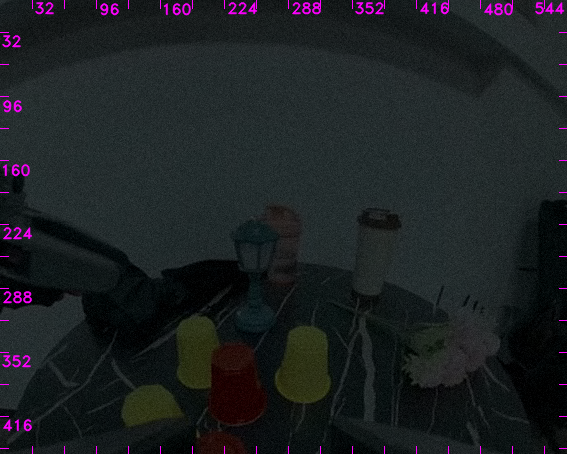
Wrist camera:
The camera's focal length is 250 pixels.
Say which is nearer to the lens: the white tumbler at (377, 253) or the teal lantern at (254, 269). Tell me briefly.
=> Looks like the teal lantern.
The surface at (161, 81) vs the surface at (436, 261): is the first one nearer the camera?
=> yes
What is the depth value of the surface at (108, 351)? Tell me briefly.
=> I'd estimate 12.3 inches.
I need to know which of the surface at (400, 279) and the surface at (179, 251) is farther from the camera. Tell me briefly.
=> That's the surface at (400, 279).
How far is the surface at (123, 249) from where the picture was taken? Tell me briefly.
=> The surface at (123, 249) sits about 25.2 inches away.
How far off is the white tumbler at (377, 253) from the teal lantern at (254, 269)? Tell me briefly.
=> Around 10.4 inches, point to point.
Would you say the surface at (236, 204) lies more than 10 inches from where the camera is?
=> yes
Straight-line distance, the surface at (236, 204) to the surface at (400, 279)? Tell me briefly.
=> Best guess: 26.2 inches.
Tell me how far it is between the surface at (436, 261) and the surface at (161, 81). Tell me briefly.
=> My estimate is 43.2 inches.
